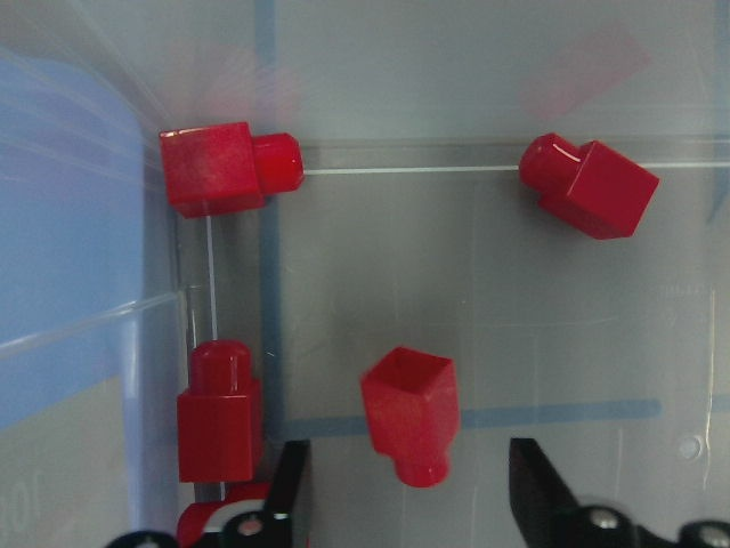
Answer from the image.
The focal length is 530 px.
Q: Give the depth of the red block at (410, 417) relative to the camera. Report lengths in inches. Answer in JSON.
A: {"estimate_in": 8.6}
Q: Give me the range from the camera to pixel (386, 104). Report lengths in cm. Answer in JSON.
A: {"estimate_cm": 21.5}
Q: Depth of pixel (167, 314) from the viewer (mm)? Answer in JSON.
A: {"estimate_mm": 239}
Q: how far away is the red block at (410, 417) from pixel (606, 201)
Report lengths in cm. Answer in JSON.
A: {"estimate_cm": 13.0}
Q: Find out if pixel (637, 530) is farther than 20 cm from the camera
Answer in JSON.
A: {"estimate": false}
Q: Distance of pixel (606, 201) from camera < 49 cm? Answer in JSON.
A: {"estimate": true}
